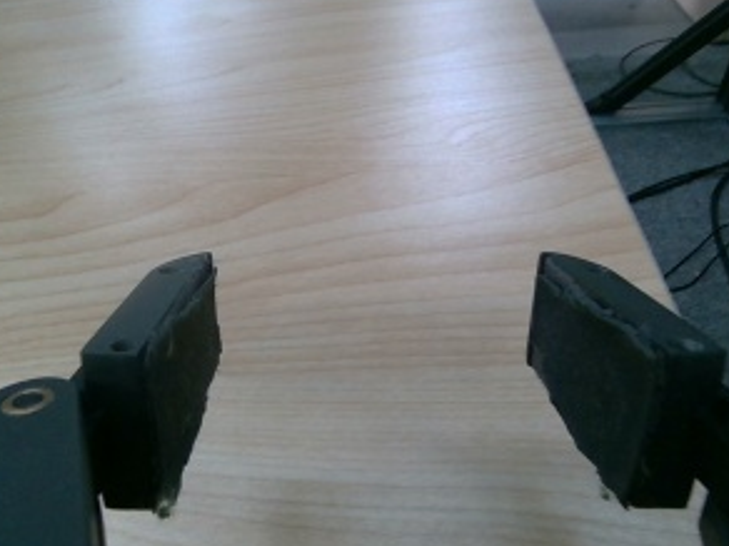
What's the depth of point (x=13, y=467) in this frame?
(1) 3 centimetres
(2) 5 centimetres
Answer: 2
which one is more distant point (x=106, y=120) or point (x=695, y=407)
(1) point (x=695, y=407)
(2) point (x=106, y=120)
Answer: 2
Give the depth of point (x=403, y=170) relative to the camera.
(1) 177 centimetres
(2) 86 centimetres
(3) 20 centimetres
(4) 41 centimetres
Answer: 3
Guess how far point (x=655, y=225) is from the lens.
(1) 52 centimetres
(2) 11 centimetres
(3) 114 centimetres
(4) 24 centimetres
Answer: 3
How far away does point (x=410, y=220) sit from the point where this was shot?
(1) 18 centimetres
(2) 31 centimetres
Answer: 1
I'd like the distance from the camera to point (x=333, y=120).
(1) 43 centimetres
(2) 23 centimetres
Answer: 2
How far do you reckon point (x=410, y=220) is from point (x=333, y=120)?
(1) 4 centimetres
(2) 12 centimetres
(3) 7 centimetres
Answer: 3
